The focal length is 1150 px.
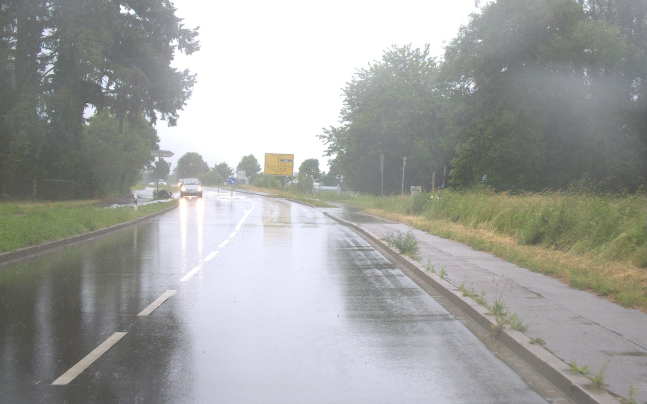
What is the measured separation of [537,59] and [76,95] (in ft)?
93.2

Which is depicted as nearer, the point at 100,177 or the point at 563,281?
the point at 563,281

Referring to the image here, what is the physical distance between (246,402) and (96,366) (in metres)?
2.05

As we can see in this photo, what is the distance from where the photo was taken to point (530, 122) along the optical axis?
67614 millimetres

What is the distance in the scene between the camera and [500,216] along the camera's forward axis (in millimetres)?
29905

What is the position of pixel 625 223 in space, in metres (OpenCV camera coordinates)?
(5.28, 0.45, 20.04)

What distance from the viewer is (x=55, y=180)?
191ft

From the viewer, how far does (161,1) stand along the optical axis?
56958 millimetres

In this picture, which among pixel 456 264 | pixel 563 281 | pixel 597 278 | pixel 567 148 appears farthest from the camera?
pixel 567 148

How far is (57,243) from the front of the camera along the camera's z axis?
82.7ft

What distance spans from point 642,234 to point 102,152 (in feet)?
154

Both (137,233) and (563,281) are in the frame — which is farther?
(137,233)

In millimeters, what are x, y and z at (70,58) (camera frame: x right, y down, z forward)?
(-12664, -7004, 58211)

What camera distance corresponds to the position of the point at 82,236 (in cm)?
2792

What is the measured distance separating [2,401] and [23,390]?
1.86 ft

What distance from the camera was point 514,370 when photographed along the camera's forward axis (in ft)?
31.6

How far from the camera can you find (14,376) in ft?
29.5

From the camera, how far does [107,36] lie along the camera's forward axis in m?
58.5

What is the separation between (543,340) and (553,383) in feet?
5.64

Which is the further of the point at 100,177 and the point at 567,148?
the point at 567,148

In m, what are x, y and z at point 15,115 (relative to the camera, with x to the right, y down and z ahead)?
(-14.11, -3.76, 53.28)

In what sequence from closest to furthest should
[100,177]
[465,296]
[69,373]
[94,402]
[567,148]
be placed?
[94,402] < [69,373] < [465,296] < [100,177] < [567,148]

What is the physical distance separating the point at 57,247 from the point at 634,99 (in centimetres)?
5149
